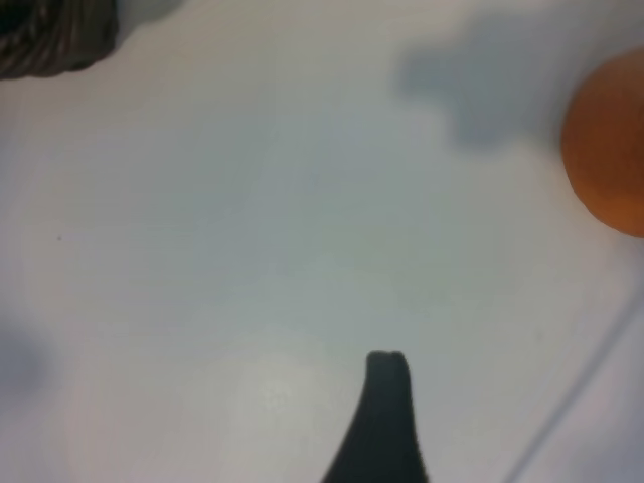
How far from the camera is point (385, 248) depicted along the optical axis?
209 millimetres

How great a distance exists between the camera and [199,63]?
0.217m

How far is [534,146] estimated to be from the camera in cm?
20.7

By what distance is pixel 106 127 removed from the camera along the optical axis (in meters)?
0.219

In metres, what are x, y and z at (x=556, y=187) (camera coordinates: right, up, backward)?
(0.092, 0.017, -0.206)

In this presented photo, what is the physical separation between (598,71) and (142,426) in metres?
0.231

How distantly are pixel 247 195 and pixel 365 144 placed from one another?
0.053 m

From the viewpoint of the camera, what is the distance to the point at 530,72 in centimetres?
20.8

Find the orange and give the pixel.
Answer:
(611, 151)

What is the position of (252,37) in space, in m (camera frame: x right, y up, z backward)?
(-0.030, 0.080, -0.216)

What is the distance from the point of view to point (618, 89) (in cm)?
19.6

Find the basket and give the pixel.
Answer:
(50, 34)

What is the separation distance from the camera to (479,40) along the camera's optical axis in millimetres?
210

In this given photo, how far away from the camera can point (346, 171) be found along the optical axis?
21.1 centimetres

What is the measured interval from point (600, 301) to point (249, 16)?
0.182m

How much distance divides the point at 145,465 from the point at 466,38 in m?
0.217
